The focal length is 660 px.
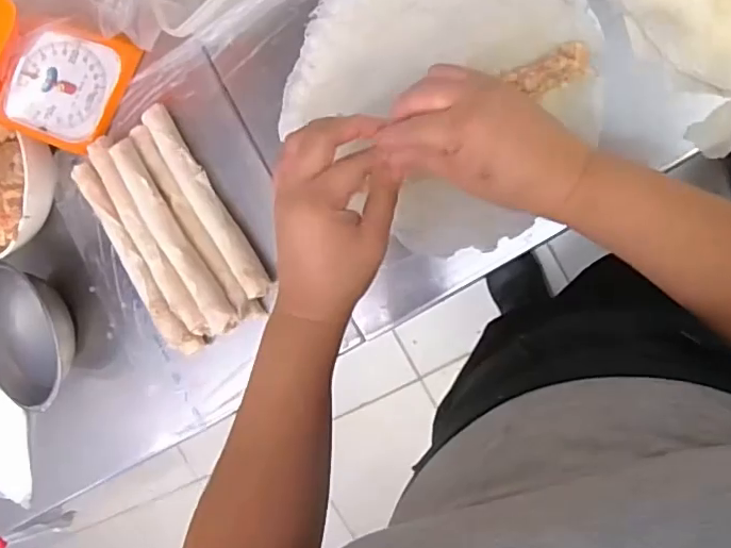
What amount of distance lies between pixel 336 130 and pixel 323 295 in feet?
0.348

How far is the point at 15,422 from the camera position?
30.44 inches

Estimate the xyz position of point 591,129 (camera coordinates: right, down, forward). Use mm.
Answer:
(163, -105, 446)

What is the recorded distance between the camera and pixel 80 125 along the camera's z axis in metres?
0.604

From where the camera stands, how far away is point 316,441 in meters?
0.418

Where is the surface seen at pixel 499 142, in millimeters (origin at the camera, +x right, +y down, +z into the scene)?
(76, -74, 359)

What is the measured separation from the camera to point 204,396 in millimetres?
640

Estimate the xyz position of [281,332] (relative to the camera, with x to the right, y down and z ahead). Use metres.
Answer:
(-0.054, 0.037, 0.413)

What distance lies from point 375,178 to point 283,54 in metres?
0.187

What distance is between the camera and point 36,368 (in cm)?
63.5

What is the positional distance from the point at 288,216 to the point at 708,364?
0.877 feet

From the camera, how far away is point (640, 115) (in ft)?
1.413

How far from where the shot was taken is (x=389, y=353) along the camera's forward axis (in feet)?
4.900

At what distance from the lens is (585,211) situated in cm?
36.1

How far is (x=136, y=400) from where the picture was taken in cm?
67.2
